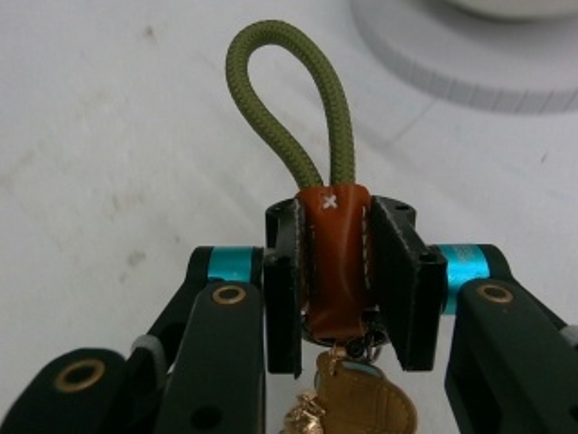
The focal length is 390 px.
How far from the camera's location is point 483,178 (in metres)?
0.168

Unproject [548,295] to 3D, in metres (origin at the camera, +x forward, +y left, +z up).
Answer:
(0.146, -0.098, -0.030)

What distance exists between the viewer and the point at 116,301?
17.6 centimetres

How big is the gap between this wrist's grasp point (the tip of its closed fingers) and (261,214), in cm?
7.2

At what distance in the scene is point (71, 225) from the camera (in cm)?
19.5

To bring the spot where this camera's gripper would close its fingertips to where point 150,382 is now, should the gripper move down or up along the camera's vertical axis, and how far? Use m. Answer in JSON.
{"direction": "down", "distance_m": 0.021}

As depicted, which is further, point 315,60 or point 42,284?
point 42,284

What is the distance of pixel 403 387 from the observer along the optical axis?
13.3 cm

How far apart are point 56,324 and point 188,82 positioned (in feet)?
0.455

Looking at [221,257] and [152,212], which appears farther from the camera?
[152,212]

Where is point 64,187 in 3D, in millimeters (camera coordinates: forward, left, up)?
(206, 117, 16)

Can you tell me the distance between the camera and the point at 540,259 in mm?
151

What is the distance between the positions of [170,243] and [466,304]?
14.2 centimetres

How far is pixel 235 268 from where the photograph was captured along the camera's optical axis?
3.29 inches

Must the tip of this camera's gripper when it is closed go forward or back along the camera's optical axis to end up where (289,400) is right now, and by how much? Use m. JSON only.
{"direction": "forward", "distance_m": 0.026}

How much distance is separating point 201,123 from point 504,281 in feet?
0.550

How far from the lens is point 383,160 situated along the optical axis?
18.0 centimetres

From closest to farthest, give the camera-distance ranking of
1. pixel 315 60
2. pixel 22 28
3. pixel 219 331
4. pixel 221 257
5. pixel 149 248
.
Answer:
pixel 219 331
pixel 221 257
pixel 315 60
pixel 149 248
pixel 22 28

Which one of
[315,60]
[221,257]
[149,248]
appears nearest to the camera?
[221,257]

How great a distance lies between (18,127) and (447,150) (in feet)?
0.771

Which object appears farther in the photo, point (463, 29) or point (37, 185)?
point (37, 185)

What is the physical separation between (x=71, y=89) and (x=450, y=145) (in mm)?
214

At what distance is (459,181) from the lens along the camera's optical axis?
170 millimetres

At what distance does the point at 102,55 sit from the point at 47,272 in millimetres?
136

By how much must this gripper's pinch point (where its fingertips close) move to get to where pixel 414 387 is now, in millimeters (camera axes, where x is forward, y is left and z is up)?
(21, -32, -52)

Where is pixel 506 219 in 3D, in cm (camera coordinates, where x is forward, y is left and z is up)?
(16.0, -9.0, -0.1)

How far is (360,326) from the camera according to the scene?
0.093m
